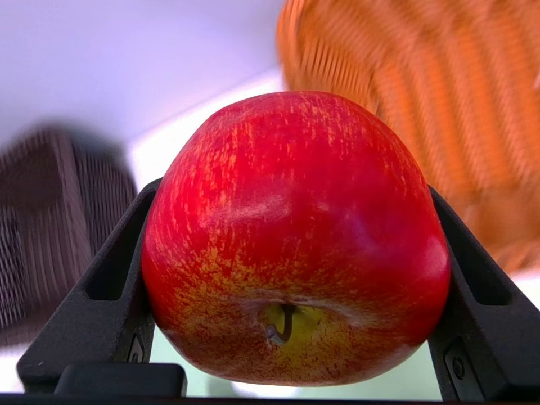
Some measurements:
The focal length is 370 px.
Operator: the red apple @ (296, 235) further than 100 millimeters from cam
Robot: No.
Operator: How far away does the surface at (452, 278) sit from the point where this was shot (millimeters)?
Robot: 82
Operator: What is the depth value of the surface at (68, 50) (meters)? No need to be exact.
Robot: 0.24
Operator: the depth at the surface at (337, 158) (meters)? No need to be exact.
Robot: 0.07
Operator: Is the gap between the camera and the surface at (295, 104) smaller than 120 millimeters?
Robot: Yes.
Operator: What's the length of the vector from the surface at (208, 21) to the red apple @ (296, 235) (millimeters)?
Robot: 225
